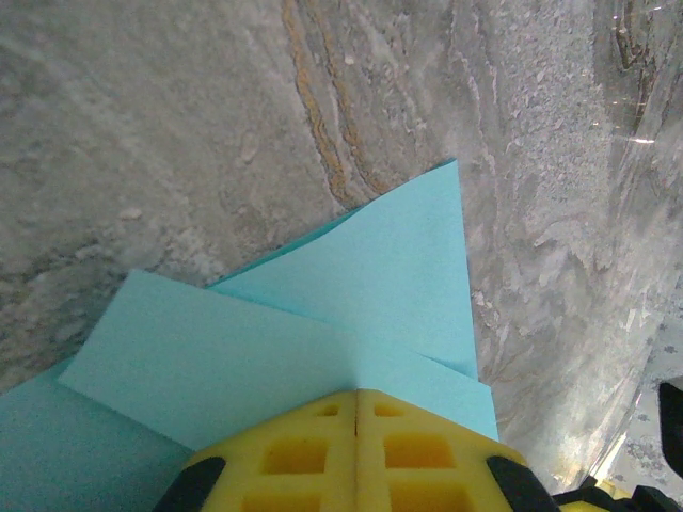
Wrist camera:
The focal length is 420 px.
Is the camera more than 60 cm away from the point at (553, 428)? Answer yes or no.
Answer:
No.
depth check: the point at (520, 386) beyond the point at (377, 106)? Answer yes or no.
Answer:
Yes.
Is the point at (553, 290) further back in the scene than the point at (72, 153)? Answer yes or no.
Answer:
Yes.
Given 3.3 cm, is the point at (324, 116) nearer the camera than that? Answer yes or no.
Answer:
No.
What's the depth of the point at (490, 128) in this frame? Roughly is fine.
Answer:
10 cm.
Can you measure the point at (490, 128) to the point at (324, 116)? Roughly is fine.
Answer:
5 cm.
